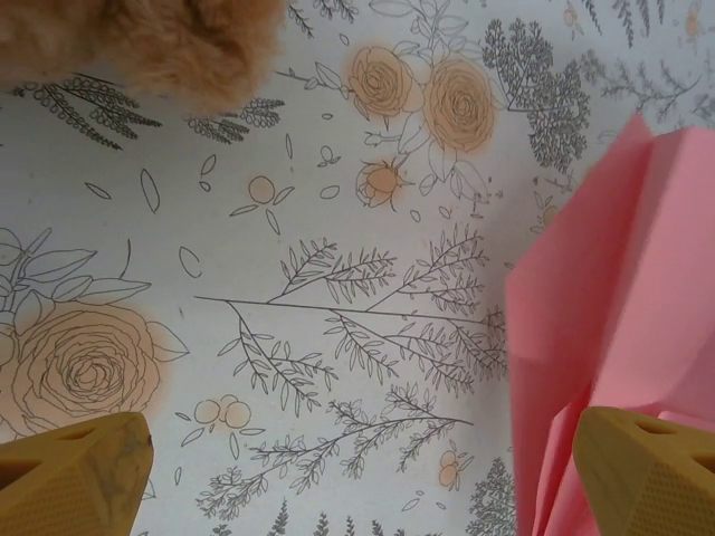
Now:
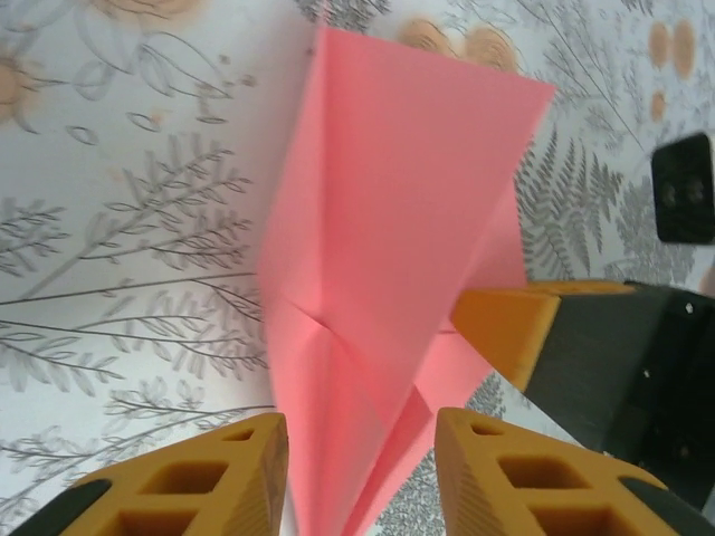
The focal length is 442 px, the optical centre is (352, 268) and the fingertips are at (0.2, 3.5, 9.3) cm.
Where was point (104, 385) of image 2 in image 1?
[388, 379]
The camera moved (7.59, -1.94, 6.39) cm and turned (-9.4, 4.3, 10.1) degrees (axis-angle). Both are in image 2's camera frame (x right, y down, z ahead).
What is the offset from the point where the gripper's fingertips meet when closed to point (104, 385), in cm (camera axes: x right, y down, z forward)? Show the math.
In image 1: (388, 379)
Lens distortion: small
Without the rotation = (388, 379) rotated by (9.4, -4.3, -10.1) degrees = (366, 299)
Parallax in x = 366 - 104 = 262 px
Pixels from centre = 366 - 352 = 14 px
Depth = (focal length · move right - pixels from centre · move ahead) / parallax = (442 · 7.59 - 14 · 6.39) / 262 = (3354.78 - 89.46) / 262 = 3265.32 / 262 = 12.5 cm
Right of the camera = (x - centre x) · depth / focal length = (104 - 352) · 12.5 / 442 = -7.0 cm
Down from the camera = (y - centre y) · depth / focal length = (385 - 268) · 12.5 / 442 = 3.3 cm
Offset = (right, down, depth) - fingertips = (-7.0, 3.3, 12.5) - (0.2, 3.5, 9.3) = (-7.2, -0.2, 3.2) cm
Would closing now pinch that exact spot? no
